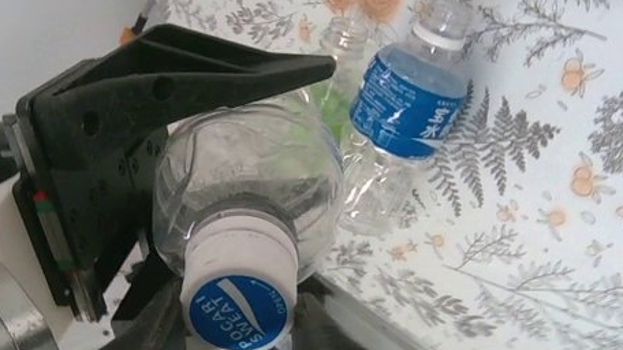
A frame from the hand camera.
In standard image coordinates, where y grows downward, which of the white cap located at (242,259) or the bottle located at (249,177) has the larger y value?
The white cap.
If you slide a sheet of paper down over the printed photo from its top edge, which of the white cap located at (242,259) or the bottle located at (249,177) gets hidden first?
The bottle.
